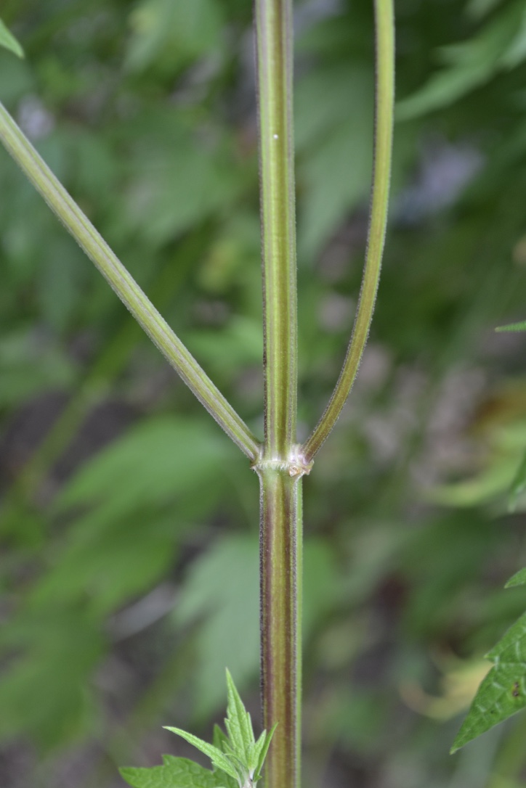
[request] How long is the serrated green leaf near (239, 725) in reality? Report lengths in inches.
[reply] 0.8 inches
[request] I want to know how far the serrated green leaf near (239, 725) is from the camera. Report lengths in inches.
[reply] 9.0 inches
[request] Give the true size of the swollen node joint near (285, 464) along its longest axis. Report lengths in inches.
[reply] 0.5 inches
